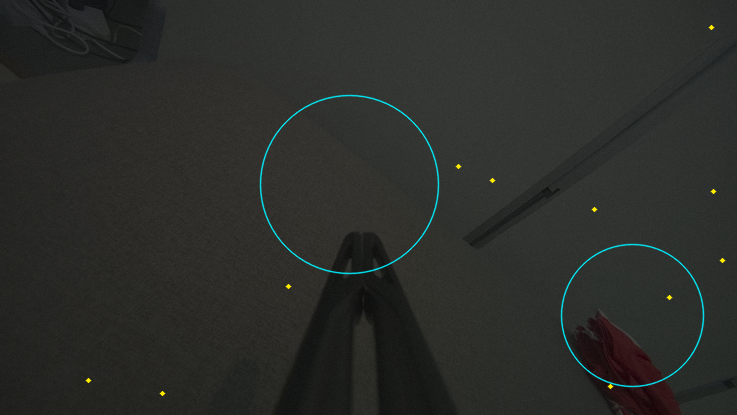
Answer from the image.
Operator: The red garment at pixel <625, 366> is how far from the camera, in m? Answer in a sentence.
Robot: Its depth is about 0.402 meters.
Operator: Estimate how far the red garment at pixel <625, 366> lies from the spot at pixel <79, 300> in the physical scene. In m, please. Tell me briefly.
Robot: Just about 0.621 meters.
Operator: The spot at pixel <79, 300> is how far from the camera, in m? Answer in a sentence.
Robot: It's roughly 0.133 meters from the lens.
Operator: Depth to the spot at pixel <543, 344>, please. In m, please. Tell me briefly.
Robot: Somewhere near 0.384 meters.
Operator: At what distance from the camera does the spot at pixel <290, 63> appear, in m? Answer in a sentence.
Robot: The spot at pixel <290, 63> sits about 0.638 meters away.
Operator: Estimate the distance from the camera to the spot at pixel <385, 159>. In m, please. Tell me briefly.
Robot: Roughly 0.720 meters from the viewpoint.
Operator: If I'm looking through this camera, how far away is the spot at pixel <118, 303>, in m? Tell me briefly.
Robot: Roughly 0.142 meters from the viewpoint.
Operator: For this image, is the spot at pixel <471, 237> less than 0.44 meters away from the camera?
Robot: no
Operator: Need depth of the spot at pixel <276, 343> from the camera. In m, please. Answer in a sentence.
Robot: I'd estimate 0.175 meters.
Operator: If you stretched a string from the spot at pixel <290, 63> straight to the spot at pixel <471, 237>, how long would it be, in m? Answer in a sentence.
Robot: I'd say 0.648 meters.
